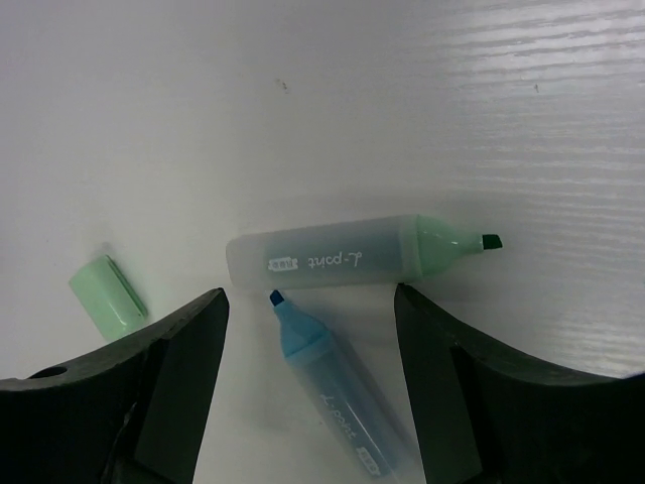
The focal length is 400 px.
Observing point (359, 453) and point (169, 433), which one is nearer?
point (169, 433)

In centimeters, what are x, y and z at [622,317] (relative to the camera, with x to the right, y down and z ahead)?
(9.6, 2.3, 12.7)

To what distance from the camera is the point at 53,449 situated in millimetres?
58

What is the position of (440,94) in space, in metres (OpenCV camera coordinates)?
(0.039, -0.050, 0.133)

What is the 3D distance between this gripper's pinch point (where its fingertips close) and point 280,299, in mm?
23

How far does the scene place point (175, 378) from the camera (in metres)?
0.099

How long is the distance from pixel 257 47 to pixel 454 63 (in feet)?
0.243

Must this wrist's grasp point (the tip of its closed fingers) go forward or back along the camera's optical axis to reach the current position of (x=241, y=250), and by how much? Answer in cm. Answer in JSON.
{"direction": "forward", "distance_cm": 2.6}

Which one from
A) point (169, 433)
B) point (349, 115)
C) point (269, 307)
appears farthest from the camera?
point (269, 307)

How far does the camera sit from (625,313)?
12.6cm

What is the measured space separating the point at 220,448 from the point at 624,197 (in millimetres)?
207

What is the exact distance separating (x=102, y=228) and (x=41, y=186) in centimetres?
4.7

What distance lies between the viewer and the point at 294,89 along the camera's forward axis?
0.151 metres

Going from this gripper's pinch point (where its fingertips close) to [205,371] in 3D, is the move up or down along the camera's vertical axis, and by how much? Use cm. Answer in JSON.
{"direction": "down", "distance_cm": 2.0}

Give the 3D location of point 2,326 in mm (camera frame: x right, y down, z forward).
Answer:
(-211, 53, 258)

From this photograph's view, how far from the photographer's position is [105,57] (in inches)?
7.12

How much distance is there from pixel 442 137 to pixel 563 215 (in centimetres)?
4.6

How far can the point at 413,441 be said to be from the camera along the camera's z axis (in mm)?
162

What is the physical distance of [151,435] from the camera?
85 millimetres

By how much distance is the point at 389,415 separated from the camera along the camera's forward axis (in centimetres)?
16.3

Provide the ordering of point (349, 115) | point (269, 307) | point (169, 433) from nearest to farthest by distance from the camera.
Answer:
point (169, 433) → point (349, 115) → point (269, 307)

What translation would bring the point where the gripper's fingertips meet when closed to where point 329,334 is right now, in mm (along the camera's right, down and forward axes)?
(7, 17, 12)

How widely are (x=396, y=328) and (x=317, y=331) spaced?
3.1 centimetres

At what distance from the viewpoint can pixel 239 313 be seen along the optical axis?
0.600 feet

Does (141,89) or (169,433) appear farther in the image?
(141,89)

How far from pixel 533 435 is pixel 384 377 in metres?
0.110

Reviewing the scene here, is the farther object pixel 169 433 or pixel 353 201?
pixel 353 201
